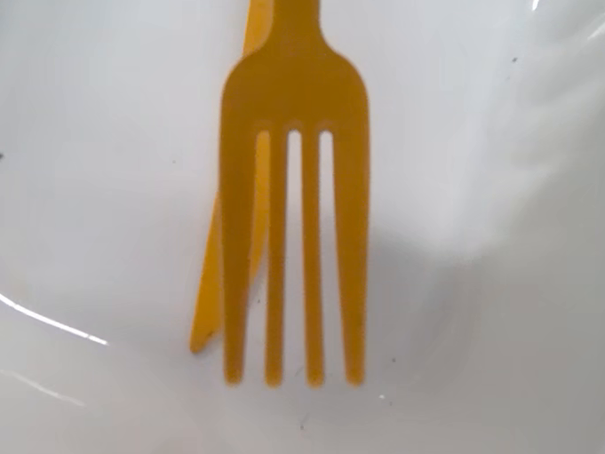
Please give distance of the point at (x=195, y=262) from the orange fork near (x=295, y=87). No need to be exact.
7 cm
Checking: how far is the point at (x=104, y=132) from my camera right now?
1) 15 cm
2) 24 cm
1
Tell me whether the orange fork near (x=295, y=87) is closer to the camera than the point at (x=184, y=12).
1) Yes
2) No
1
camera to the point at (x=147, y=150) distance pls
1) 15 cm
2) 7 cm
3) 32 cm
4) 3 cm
1
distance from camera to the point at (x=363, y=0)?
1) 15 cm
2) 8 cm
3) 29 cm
1
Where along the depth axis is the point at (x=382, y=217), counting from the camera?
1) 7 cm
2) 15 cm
2
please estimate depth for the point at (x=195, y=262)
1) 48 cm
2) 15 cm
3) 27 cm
2
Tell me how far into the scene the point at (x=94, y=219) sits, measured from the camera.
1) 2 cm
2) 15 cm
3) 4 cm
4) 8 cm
2
